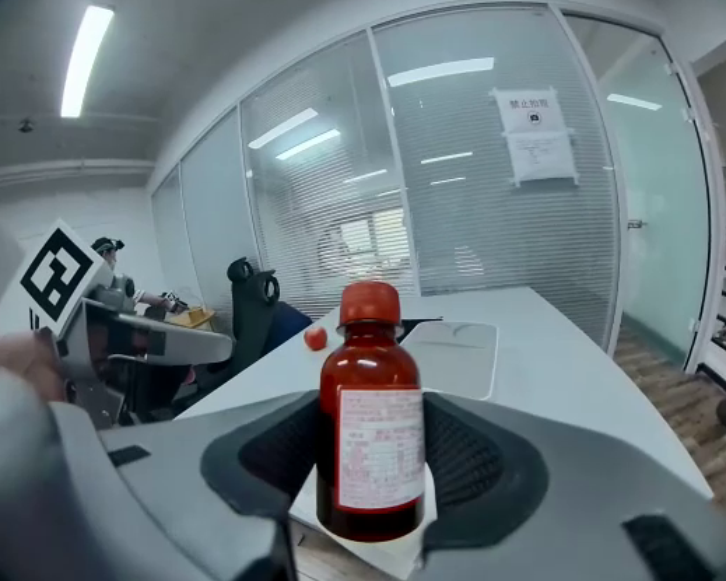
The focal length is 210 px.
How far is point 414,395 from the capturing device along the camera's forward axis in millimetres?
90

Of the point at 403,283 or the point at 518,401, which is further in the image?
the point at 403,283

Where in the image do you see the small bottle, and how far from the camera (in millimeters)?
(371,410), 80 millimeters

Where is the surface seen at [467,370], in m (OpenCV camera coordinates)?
(0.172, 0.134, 0.316)

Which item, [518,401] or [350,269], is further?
[350,269]

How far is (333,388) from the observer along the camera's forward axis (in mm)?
93

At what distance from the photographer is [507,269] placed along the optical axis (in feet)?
2.798

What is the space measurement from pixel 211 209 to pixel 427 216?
165.6 centimetres

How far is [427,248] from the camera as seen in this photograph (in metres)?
0.977

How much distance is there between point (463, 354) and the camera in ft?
1.181

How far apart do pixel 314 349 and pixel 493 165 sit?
105.4 centimetres

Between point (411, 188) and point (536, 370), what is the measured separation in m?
0.888

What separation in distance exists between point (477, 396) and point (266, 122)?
68.04 inches

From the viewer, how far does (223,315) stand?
1712 mm

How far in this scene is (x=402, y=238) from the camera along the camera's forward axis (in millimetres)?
1014

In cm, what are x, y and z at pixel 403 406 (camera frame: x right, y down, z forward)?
(1.7, 5.0, 8.4)

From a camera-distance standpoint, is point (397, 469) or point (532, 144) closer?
point (397, 469)

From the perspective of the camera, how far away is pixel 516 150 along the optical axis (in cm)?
69.7
